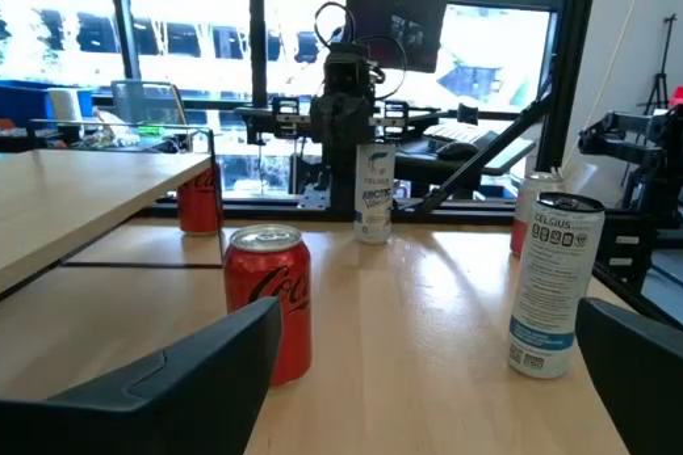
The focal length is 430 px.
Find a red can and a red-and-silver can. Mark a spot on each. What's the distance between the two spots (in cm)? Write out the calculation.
Red can: pixel (197, 203), depth ≈ 62.7 cm
Red-and-silver can: pixel (539, 177), depth ≈ 60.9 cm
Difference across the image ≈ 50.0 cm
Depth difference = 62.7 - 60.9 = 1.8 cm
Distance = √(difference across the image² + depth difference²) = √(50.0² + 1.8²) = 50.0 cm
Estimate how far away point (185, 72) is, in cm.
293.4
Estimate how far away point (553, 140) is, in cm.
74.1
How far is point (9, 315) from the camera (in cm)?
41.9
